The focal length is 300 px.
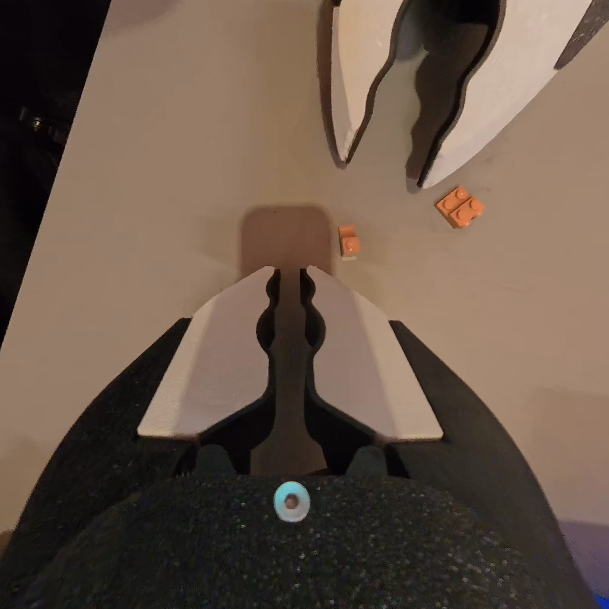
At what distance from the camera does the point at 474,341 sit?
157 millimetres

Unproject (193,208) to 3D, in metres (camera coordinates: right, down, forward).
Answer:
(-0.060, -0.052, 0.159)

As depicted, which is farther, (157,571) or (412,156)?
(412,156)

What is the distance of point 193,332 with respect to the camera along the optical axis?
8.8cm

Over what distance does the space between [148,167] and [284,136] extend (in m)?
0.076

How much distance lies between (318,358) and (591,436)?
0.525 ft

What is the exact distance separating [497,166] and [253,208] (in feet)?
0.421

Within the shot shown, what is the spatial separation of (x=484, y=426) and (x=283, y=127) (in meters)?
0.160

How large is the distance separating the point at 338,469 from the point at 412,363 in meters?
0.098

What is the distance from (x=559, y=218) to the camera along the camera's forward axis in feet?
0.518

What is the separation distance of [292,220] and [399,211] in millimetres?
56

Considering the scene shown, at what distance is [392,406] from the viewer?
72mm

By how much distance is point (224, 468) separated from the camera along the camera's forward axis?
5.8 centimetres

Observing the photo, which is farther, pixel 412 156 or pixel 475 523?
pixel 412 156

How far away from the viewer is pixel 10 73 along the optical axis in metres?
0.132

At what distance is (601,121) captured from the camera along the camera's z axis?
0.159m

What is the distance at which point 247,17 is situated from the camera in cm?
16.1

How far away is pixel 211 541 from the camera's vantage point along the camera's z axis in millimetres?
46

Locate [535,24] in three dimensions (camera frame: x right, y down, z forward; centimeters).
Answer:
(7.3, -9.0, 9.7)

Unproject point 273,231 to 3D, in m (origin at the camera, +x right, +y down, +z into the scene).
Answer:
(-0.017, -0.039, 0.158)
